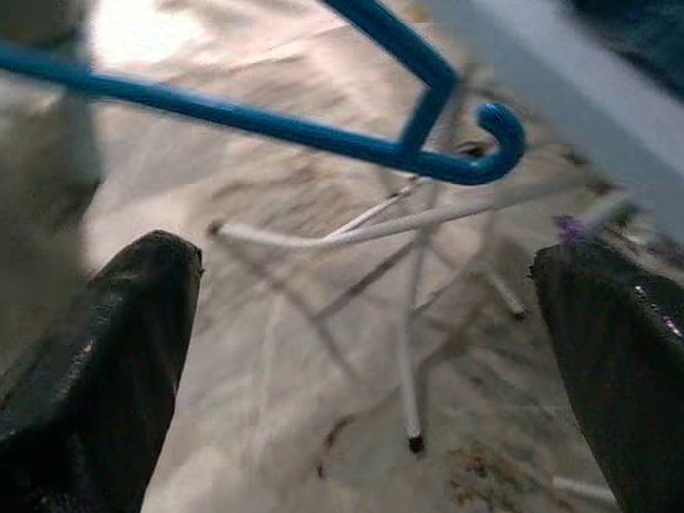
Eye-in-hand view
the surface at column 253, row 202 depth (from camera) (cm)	109
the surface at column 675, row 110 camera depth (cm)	41
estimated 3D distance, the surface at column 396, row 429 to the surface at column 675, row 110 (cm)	70
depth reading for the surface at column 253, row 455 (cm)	83
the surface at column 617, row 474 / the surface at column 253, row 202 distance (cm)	105
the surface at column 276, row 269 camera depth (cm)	102
